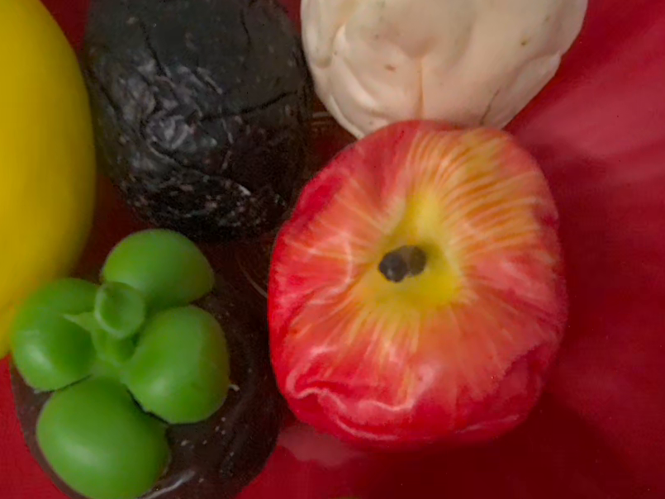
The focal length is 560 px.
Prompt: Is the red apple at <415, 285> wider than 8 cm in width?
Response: No

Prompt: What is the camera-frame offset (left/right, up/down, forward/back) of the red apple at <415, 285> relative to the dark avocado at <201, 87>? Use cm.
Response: right by 4.3, down by 4.0, back by 1.7

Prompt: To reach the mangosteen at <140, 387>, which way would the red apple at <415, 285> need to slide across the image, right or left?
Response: left

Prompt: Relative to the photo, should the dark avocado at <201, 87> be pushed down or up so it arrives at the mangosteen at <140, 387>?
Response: down

